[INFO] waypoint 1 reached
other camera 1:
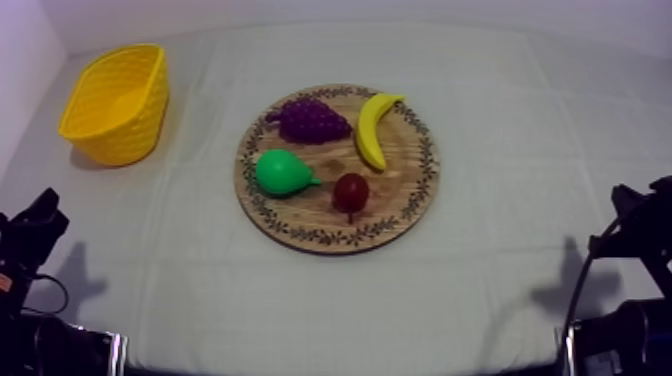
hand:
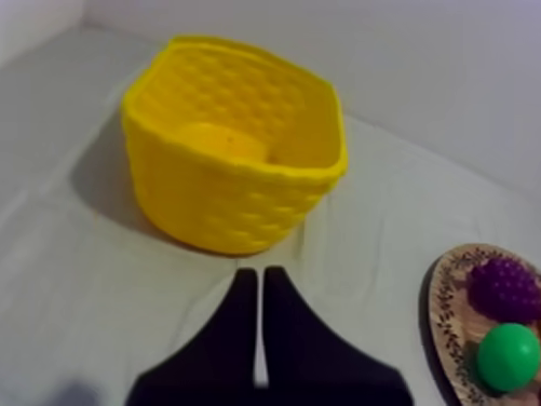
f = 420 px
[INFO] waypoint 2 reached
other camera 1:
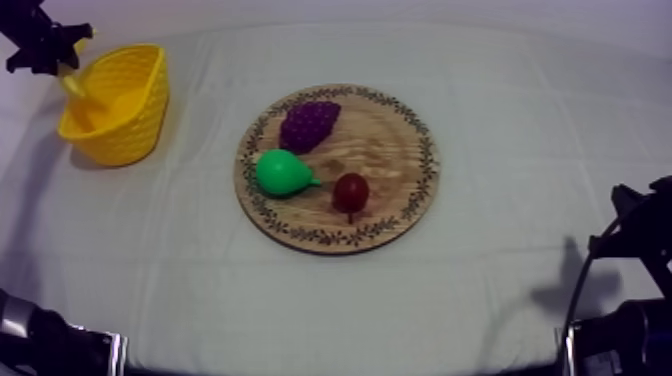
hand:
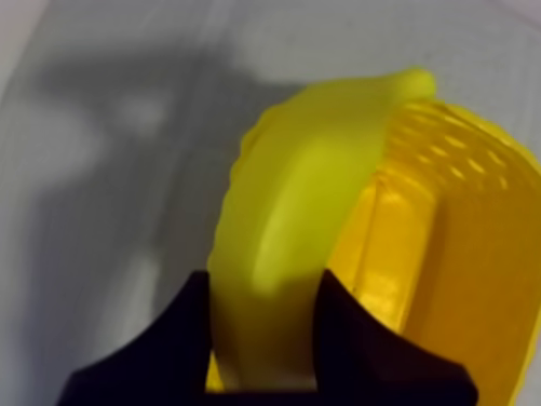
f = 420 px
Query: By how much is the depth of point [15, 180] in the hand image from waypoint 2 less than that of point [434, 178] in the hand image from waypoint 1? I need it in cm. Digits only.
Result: 34.6
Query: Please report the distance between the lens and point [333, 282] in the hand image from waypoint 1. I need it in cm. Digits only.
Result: 41.0
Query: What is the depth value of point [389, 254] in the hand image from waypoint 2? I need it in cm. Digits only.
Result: 31.1
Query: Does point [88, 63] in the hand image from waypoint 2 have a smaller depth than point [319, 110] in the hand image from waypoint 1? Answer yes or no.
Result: yes
